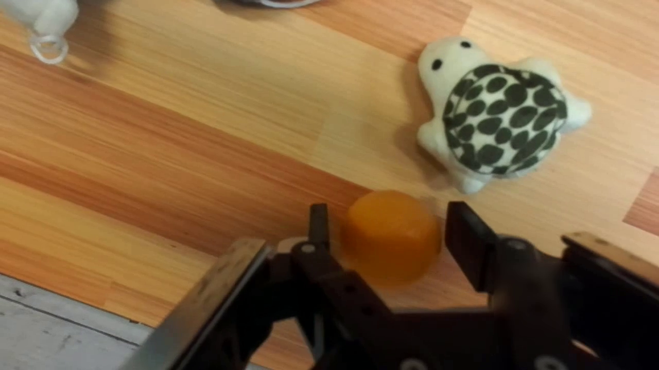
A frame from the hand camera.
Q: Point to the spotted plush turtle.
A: x=502, y=120
